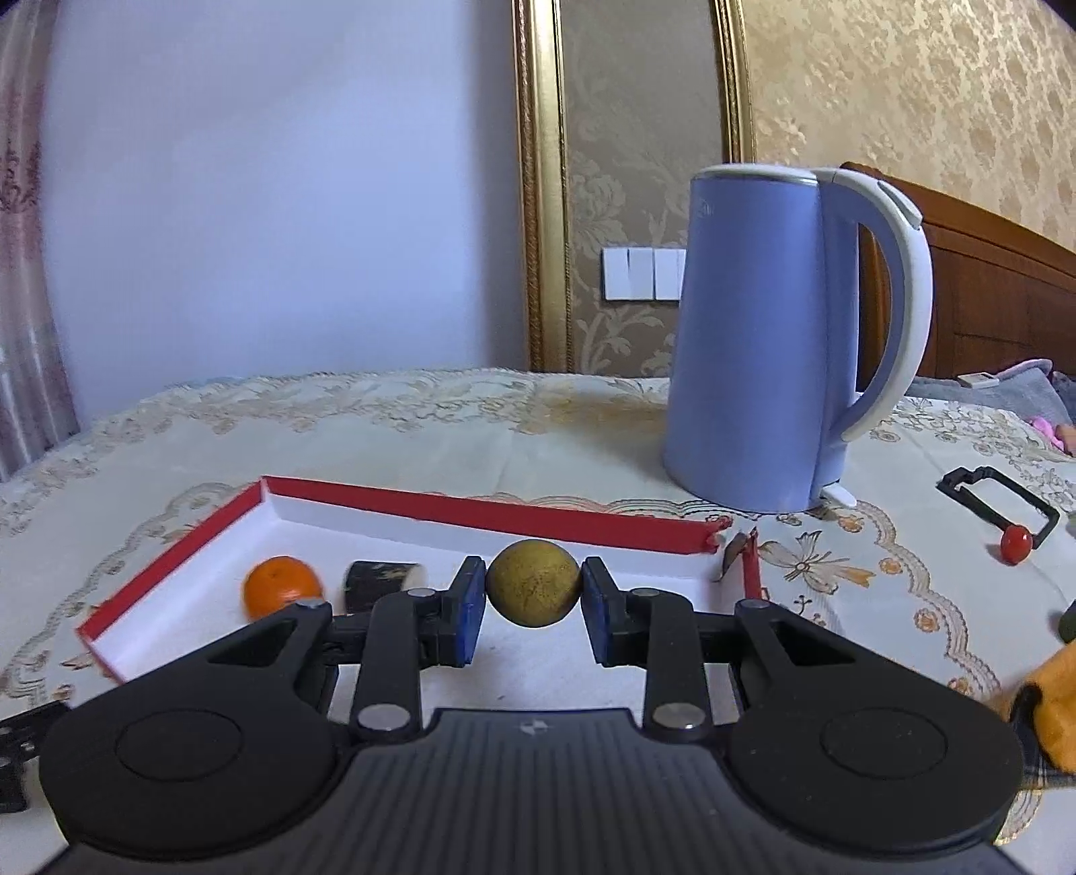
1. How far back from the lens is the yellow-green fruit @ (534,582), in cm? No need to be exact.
13 cm
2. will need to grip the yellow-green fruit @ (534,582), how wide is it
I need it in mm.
25 mm
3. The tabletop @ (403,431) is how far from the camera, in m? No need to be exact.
0.48 m
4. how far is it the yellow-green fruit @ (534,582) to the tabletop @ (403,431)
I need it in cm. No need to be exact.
37 cm
